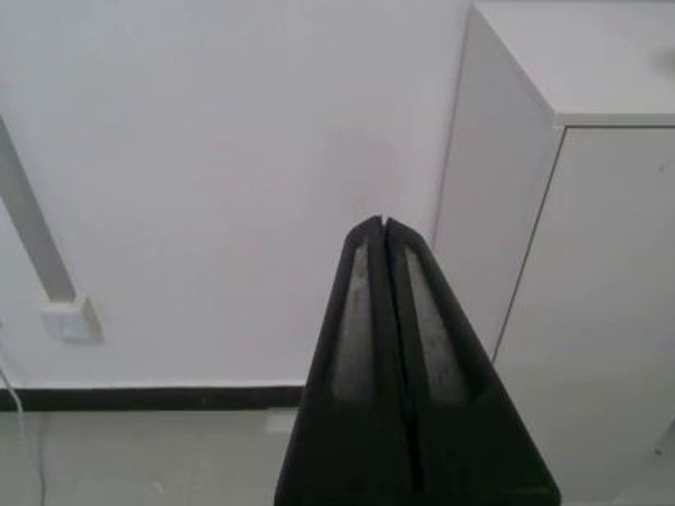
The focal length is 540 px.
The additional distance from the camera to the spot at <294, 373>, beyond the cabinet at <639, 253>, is 591 millimetres.
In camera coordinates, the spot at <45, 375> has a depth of 1042 millimetres.
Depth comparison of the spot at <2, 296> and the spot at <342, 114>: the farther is the spot at <2, 296>.
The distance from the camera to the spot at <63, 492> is 993 millimetres.
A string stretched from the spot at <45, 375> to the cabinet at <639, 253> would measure 1042 millimetres.
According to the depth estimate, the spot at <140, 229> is 808 millimetres from the camera.
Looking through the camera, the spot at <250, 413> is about 1109 millimetres away.
